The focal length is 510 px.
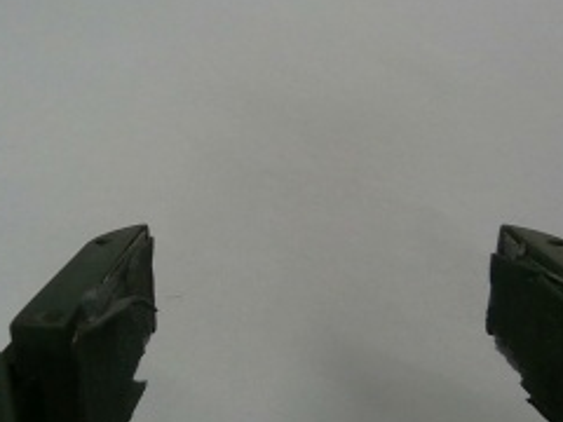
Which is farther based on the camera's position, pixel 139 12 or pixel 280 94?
pixel 139 12

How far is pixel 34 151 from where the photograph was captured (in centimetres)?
18.2

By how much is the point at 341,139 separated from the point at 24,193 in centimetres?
11.0

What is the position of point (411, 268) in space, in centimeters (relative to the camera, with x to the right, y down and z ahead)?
(3.9, 1.8, 15.4)

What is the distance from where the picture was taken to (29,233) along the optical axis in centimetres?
16.6

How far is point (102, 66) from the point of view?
0.20 m

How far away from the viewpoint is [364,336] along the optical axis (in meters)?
0.14

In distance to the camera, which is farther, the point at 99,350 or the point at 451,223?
the point at 451,223

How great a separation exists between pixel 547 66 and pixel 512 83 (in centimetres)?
1.7

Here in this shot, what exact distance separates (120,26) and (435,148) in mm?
136

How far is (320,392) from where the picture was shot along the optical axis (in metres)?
0.14

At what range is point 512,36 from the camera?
201 mm

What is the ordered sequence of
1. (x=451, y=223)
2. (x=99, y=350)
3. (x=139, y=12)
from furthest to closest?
(x=139, y=12)
(x=451, y=223)
(x=99, y=350)

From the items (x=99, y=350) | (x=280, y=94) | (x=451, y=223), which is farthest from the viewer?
(x=280, y=94)

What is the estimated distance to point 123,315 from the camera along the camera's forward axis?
3.27 inches

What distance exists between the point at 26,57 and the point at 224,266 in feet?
0.41

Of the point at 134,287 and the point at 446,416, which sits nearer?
the point at 134,287

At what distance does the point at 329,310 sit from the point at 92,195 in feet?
0.29

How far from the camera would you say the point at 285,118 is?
7.29 inches

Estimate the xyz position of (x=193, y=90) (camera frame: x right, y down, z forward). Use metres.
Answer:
(-0.033, -0.045, 0.194)

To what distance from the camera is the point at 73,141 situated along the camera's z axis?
0.603 ft

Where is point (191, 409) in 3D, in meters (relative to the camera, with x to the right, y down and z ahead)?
(-0.024, 0.054, 0.136)

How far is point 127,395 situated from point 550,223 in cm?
13.7
